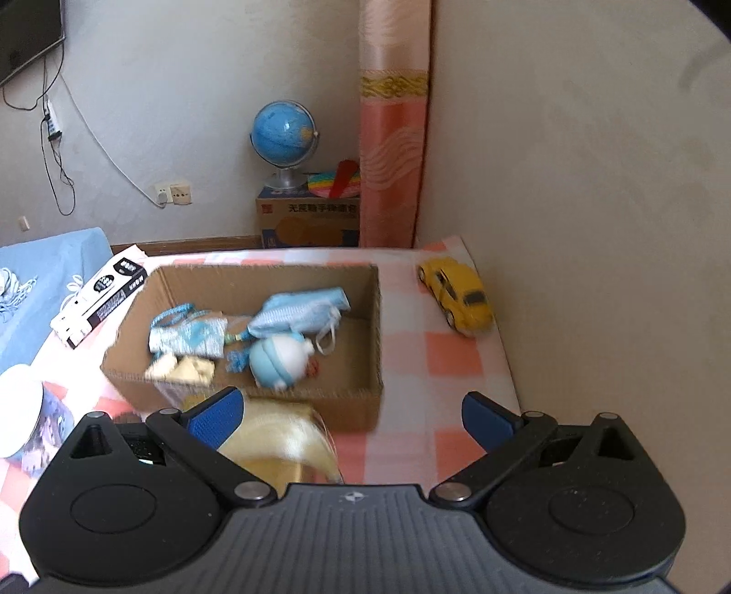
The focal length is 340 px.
Q1. Depth reading at the blue mask seen at (301, 311)? Answer in a sentence.
A1. As far as I can tell, the blue mask seen at (301, 311) is 29.4 cm from the camera.

Q2. Depth reading at the round plush seen at (278, 360)? Answer in a sentence.
A2. As far as I can tell, the round plush seen at (278, 360) is 26.0 cm from the camera.

Q3. Depth reading at the cardboard box seen at (375, 360)? Answer in a sentence.
A3. As far as I can tell, the cardboard box seen at (375, 360) is 24.2 cm from the camera.

Q4. Depth reading at point (162, 432)? Answer in a sentence.
A4. As far as I can tell, point (162, 432) is 7.4 cm from the camera.

Q5. Depth reading at point (159, 428)? Answer in a sentence.
A5. As far as I can tell, point (159, 428) is 7.6 cm from the camera.

Q6. Depth reading at point (227, 186)? Answer in a sentence.
A6. As far as I can tell, point (227, 186) is 116.9 cm from the camera.

